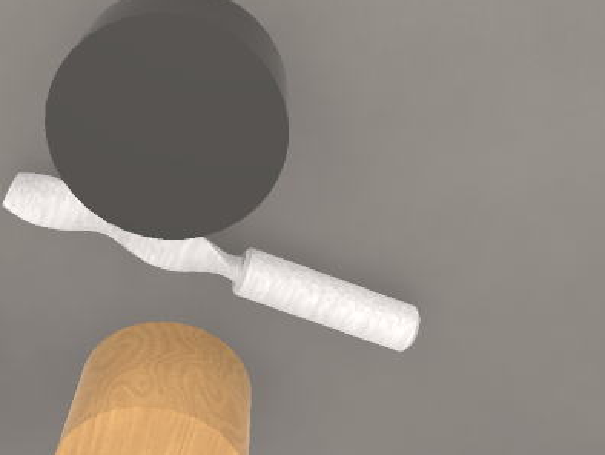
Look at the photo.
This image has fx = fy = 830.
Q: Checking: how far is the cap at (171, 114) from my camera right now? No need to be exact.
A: 16 cm
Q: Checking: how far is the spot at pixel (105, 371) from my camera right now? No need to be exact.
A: 20 cm
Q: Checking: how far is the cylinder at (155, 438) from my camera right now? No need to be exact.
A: 19 cm
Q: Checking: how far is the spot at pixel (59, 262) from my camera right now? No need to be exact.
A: 21 cm
